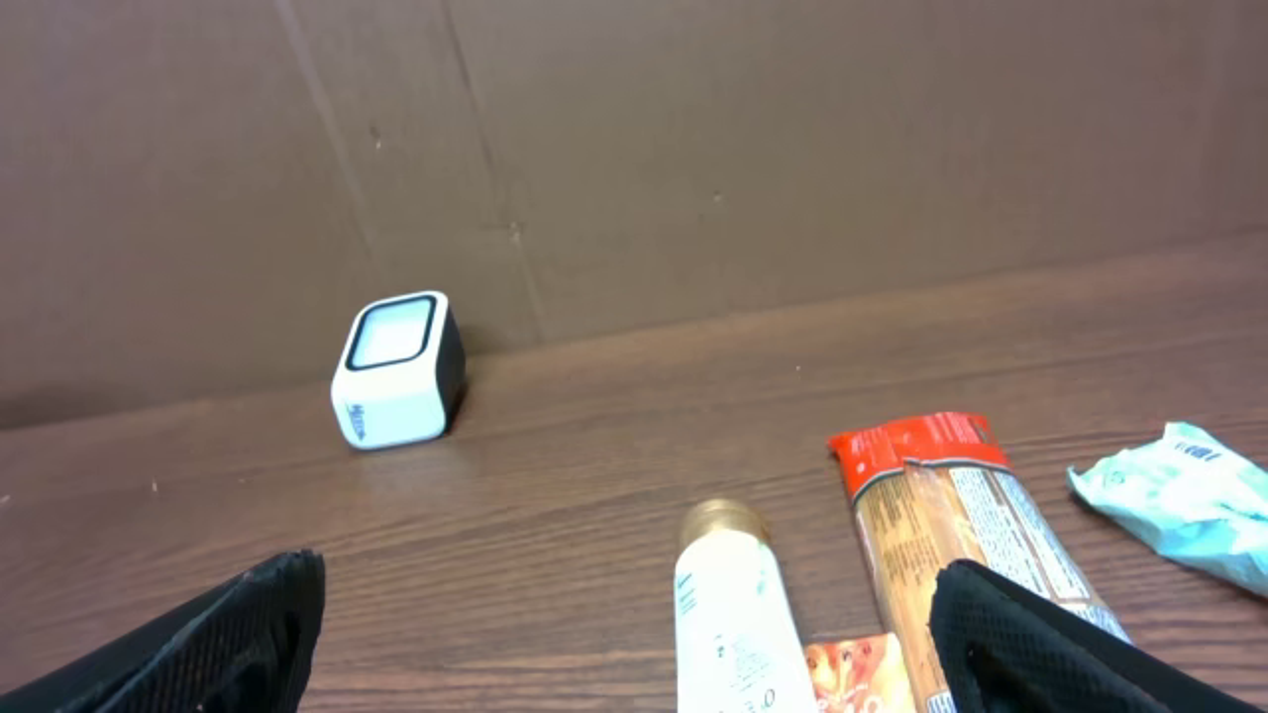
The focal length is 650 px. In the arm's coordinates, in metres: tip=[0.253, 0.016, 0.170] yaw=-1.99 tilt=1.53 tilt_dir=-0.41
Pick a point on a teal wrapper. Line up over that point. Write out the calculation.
Teal wrapper: at (1177, 488)
Where the gripper would land: below the image
Offset right in the image ≈ 0.218 m
Offset up in the image ≈ 0.159 m
Image right, in the arm's axes = (cos(yaw), sin(yaw)) = (cos(-1.99), sin(-1.99)) = (-0.407, -0.913)
Image up, in the arm's axes = (-sin(yaw), cos(yaw)) = (0.913, -0.407)
Move = offset right × image right + offset up × image up = 0.218 × (-0.407, -0.913) + 0.159 × (0.913, -0.407) = (0.056, -0.264) m
Target = tip + move = (0.253, 0.016) + (0.056, -0.264) = (0.309, -0.248) m
Distance to move = √(0.056² + (-0.264)²) = 0.270 m
Lined up to begin with (within 0.02 m)? 0.270 ≥ 0.02, so no
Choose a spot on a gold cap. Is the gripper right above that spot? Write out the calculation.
Gold cap: at (720, 513)
Where the gripper would land: below the image
Offset right in the image ≈ 0.016 m
Offset up in the image ≈ 0.166 m
Image right, in the arm's axes = (cos(yaw), sin(yaw)) = (cos(-1.99), sin(-1.99)) = (-0.407, -0.913)
Image up, in the arm's axes = (-sin(yaw), cos(yaw)) = (0.913, -0.407)
Move = offset right × image right + offset up × image up = 0.016 × (-0.407, -0.913) + 0.166 × (0.913, -0.407) = (0.145, -0.082) m
Target = tip + move = (0.253, 0.016) + (0.145, -0.082) = (0.398, -0.066) m
Distance to move = √(0.145² + (-0.082)²) = 0.167 m
Lined up (within 0.02 m)? 0.167 ≥ 0.02, so no
